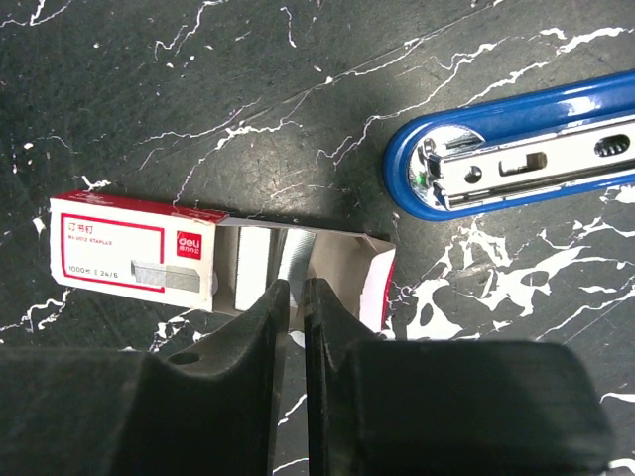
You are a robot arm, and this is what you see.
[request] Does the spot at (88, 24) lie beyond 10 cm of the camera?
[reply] Yes
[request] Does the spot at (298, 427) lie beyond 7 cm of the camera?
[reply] Yes
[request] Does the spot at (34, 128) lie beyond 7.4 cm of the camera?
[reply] Yes
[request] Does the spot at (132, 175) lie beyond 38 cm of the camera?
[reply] No
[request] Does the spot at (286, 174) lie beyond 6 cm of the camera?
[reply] Yes
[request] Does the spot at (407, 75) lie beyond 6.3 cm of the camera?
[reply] Yes
